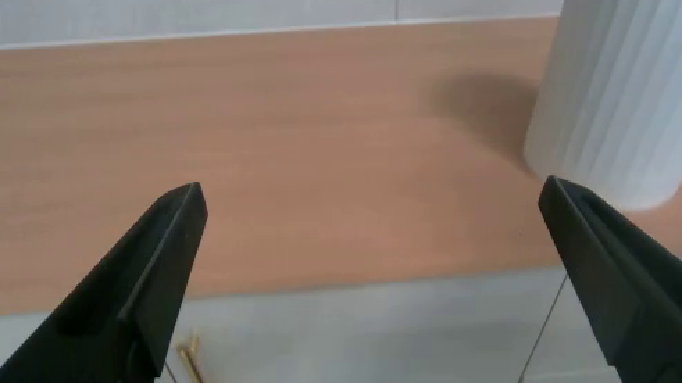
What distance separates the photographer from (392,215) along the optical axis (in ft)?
1.33

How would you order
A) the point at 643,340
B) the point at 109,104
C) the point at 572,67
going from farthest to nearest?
1. the point at 109,104
2. the point at 572,67
3. the point at 643,340

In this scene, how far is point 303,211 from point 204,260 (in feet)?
0.32

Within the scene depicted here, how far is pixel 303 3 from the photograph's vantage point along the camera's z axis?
78.2 cm

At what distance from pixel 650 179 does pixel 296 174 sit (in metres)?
0.31

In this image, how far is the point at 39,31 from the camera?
77.0cm

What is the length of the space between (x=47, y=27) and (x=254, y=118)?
483 millimetres

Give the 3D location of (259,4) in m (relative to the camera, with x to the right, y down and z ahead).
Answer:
(-0.138, -0.315, 0.775)

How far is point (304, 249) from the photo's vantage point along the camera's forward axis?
37.7 cm

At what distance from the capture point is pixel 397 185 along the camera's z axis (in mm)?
440

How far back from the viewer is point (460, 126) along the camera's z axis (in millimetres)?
521

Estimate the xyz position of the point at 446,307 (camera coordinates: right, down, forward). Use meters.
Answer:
(0.092, 0.101, 0.386)

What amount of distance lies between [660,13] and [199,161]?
0.42 metres

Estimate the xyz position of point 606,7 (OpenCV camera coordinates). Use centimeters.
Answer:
(18.6, -12.9, 31.8)

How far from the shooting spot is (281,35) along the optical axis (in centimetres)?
77.6

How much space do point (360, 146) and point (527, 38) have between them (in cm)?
42.6

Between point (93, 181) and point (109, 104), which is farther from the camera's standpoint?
point (109, 104)

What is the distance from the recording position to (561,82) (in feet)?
1.22

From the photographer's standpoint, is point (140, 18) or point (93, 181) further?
point (140, 18)

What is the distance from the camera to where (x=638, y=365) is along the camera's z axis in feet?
0.29

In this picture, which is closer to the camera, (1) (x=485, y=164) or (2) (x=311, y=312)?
(2) (x=311, y=312)

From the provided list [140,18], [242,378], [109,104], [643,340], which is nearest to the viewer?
[643,340]

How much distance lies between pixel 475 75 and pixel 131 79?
0.49 meters
